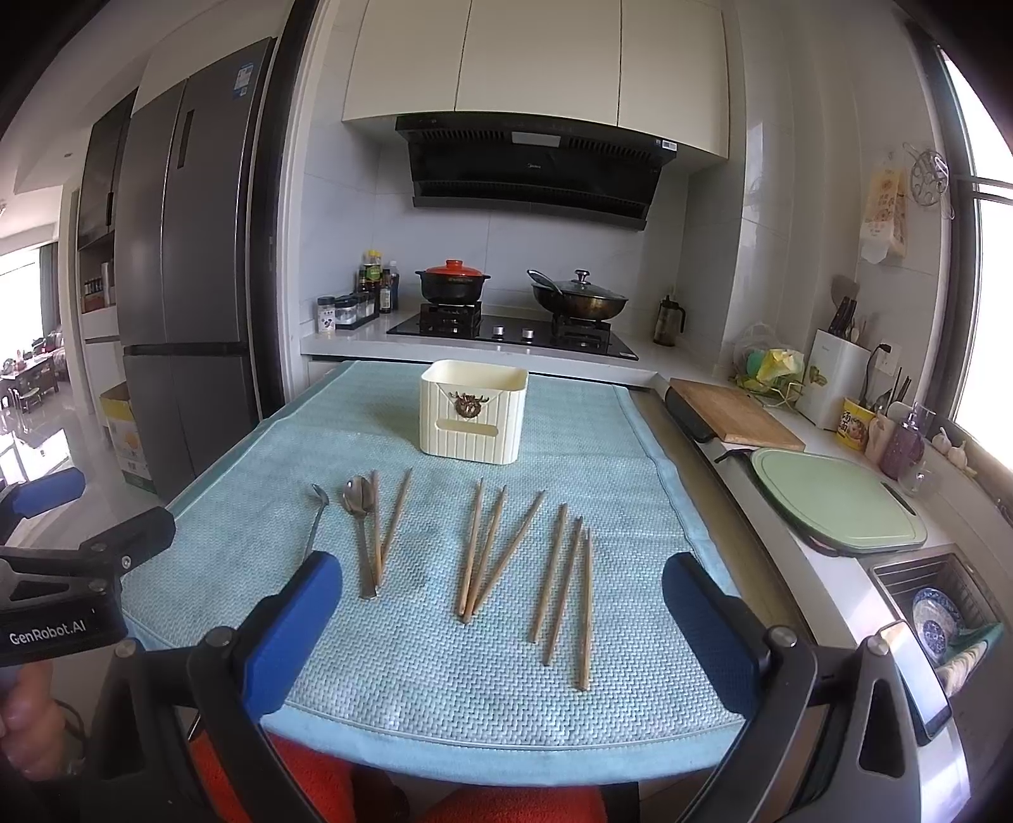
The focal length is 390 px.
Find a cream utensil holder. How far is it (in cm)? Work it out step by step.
Position in the image: (469, 404)
Edges: (420, 404), (522, 417)
Apparent span = √((522 - 420)² + (417 - 404)²) = 103 px
Actual span ≈ 15.8 cm
Depth = focal length · actual span / apparent span = 390 · 15.8 / 103 = 59.8 cm
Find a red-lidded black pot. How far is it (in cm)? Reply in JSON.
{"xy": [455, 284], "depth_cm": 117.0}
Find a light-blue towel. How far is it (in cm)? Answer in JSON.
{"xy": [399, 687], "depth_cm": 27.2}
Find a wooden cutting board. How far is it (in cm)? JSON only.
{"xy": [733, 415], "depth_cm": 70.1}
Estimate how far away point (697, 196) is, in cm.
113.1
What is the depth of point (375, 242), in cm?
141.2
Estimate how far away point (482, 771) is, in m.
0.218
